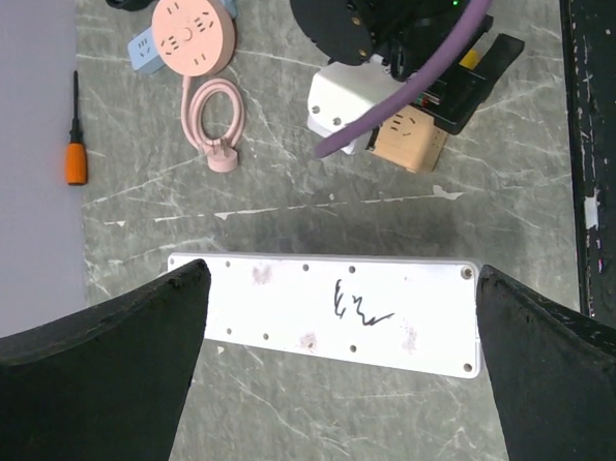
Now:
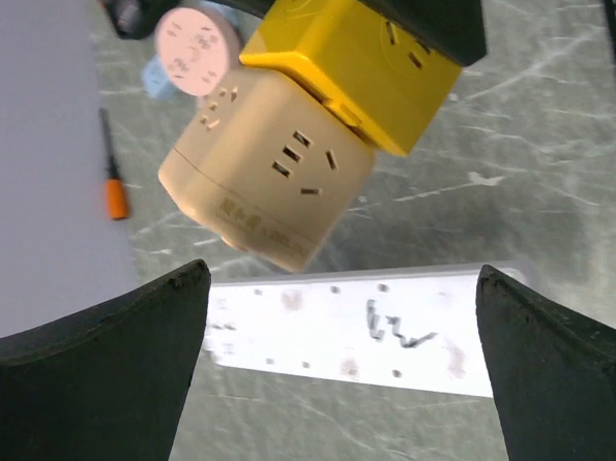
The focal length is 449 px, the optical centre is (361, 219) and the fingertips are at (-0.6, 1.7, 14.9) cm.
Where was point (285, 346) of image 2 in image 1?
[247, 317]
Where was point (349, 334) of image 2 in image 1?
[313, 309]
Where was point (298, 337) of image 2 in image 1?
[263, 309]
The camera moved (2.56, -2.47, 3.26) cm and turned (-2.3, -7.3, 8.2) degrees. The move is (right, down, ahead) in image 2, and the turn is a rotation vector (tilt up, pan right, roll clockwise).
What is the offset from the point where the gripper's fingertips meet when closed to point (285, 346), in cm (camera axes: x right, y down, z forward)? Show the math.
Match in image 1: (247, 317)
Lens distortion: small
Without the rotation = (247, 317) rotated by (2.3, 7.3, -8.2) degrees = (320, 307)
Shift in y = 307 - 346 = -39 px
Pixels from centre = 307 - 219 = 88 px
Depth = (focal length × move down - pixels from centre × move ahead) / shift = (449 × (-2.47) - 88 × 3.26) / (-39) = (-1109.03 - 286.88) / (-39) = -1395.91 / (-39) = 35.8 cm
Right of the camera = (x - centre x) × depth / focal length = (285 - 361) × 35.8 / 449 = -6.1 cm
Down from the camera = (y - centre y) × depth / focal length = (346 - 219) × 35.8 / 449 = 10.1 cm
From the fingertips = (right, down, depth) - fingertips = (-6.1, 10.1, 35.8) - (-0.6, 1.7, 14.9) = (-5.5, 8.4, 20.9) cm
Between the fingers? no
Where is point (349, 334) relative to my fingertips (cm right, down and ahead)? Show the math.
Match in image 1: (313, 309)
Lens distortion: small
Without the rotation = (313, 309) rotated by (2.3, 7.3, -8.2) degrees = (382, 292)
Shift in y = 292 - 334 = -42 px
Pixels from centre = 292 - 219 = 73 px
Depth = (focal length × move down - pixels from centre × move ahead) / shift = (449 × (-2.47) - 73 × 3.26) / (-42) = (-1109.03 - 237.98) / (-42) = -1347.01 / (-42) = 32.1 cm
Right of the camera = (x - centre x) × depth / focal length = (349 - 361) × 32.1 / 449 = -0.9 cm
Down from the camera = (y - centre y) × depth / focal length = (334 - 219) × 32.1 / 449 = 8.2 cm
From the fingertips = (right, down, depth) - fingertips = (-0.9, 8.2, 32.1) - (-0.6, 1.7, 14.9) = (-0.3, 6.5, 17.2) cm
Between the fingers? no
